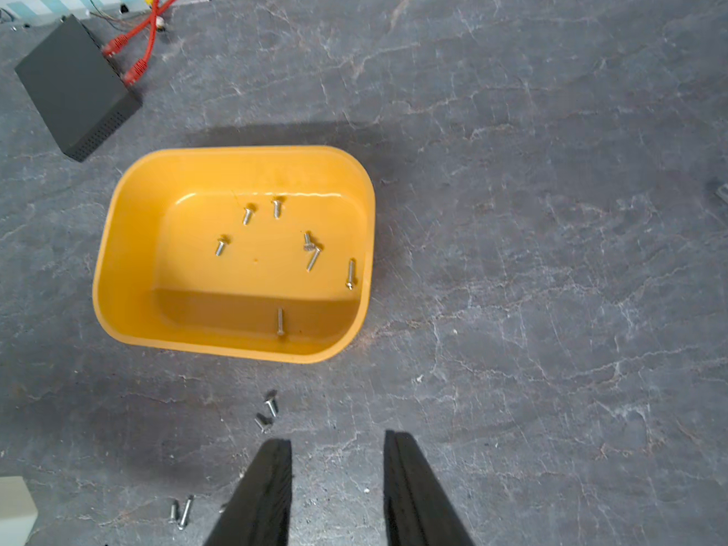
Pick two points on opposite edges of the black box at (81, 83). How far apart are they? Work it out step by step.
Actual size ≈ 10.2 cm
Endpoints: (40, 114), (109, 63)
Apparent size = √((109 - 40)² + (114 - 63)²) = 86 px
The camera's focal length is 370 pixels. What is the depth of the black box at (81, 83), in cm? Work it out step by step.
Distance from the camera = focal length × actual size / apparent size = 370 × 10.2 / 86 = 43.9 cm
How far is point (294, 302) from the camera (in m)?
0.352
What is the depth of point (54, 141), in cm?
46.7
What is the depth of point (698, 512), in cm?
26.1
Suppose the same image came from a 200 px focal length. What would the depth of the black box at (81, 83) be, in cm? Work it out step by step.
Distance from the camera = focal length × actual size / apparent size = 200 × 10.2 / 86 = 23.7 cm
